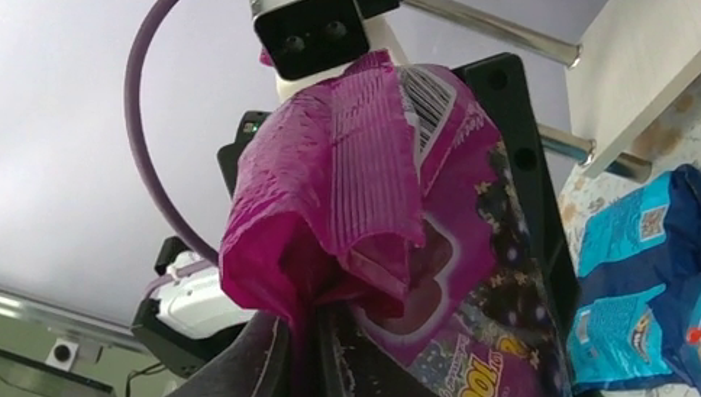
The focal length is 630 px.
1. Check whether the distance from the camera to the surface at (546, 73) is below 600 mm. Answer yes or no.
No.
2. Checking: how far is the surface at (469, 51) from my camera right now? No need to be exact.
~810 mm.
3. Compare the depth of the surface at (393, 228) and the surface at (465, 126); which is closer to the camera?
The surface at (393, 228).
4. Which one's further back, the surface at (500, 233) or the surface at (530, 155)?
The surface at (530, 155).
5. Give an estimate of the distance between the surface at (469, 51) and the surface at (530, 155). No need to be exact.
~604 mm.
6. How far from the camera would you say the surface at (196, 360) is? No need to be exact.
~537 mm.
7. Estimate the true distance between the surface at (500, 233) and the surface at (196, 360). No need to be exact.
~432 mm.
